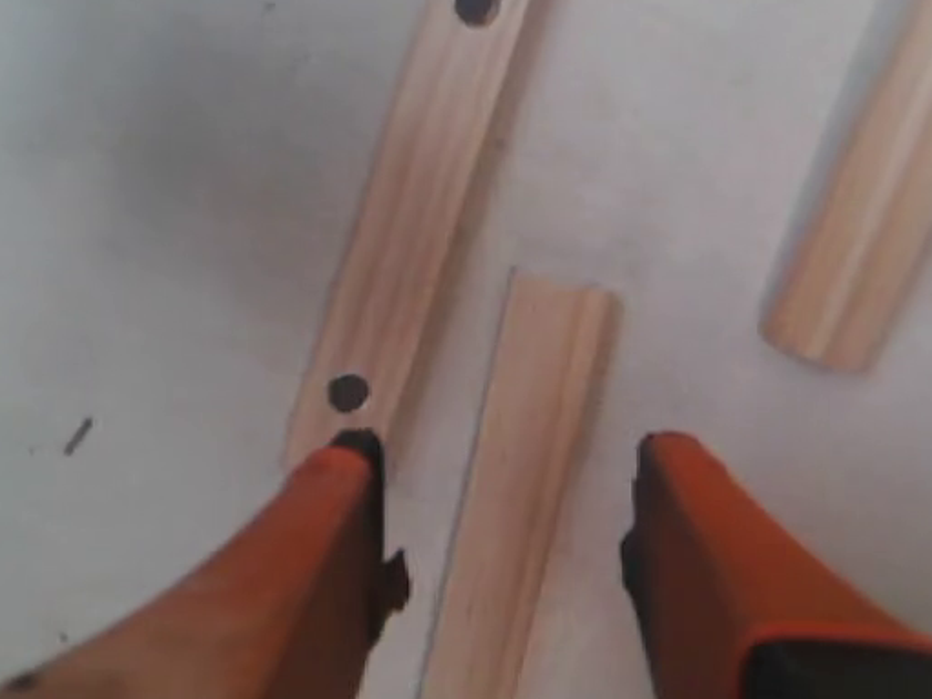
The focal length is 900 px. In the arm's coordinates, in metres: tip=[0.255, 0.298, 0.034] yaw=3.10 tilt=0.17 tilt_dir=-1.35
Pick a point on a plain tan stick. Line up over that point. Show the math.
Plain tan stick: pixel (528, 462)
Going straight down, the gripper lands at: (525, 381)
Gap right in the image ≈ 0.001 m
Gap up in the image ≈ -0.016 m
Image right, in the arm's axes = (cos(yaw), sin(yaw)) = (cos(3.10), sin(3.10)) = (-0.999, 0.042)
Image up, in the arm's axes = (-sin(yaw), cos(yaw)) = (-0.042, -0.999)
Move = gap right × image right + gap up × image up = 0.001 × (-0.999, 0.042) + (-0.016) × (-0.042, -0.999) = (0.000, 0.016) m
New position = tip + move = (0.255, 0.298) + (0.000, 0.016) = (0.255, 0.314) m
Distance to move = √(0.000² + 0.016²) = 0.016 m
Lined up to begin with (within 0.02 m)? 0.016 < 0.02, so yes
